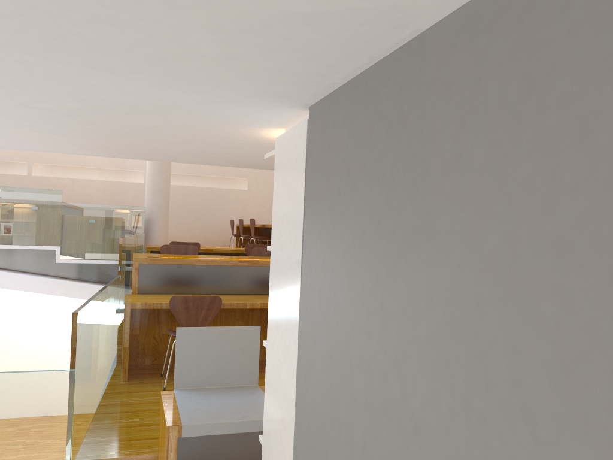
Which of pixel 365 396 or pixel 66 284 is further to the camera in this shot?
pixel 66 284

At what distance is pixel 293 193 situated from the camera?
5.13 feet

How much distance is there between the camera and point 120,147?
7.76ft

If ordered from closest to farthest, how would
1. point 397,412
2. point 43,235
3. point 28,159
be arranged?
point 397,412
point 43,235
point 28,159

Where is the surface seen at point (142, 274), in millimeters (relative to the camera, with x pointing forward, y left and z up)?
(4607, 1421, -382)

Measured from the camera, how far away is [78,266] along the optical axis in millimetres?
7509

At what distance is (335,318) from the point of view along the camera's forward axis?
1198mm

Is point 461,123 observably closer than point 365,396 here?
Yes

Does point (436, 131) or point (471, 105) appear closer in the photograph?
point (471, 105)

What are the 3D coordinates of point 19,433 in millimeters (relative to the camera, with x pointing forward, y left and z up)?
(2500, 1352, -960)

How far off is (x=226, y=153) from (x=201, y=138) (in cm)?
38

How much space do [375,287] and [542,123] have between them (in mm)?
483

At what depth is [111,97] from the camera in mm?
1434

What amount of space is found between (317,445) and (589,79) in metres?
1.02

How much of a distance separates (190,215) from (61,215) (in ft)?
14.1

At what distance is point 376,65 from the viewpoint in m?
1.05

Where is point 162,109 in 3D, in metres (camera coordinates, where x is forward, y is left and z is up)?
(1.56, 0.42, 0.35)

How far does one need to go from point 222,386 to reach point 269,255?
3.03m

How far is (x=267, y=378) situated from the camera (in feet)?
5.77

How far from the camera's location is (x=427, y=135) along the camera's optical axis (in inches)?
33.5

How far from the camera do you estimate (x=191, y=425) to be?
7.66 feet

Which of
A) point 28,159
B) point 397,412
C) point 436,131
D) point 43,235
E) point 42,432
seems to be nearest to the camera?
point 436,131

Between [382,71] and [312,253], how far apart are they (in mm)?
524
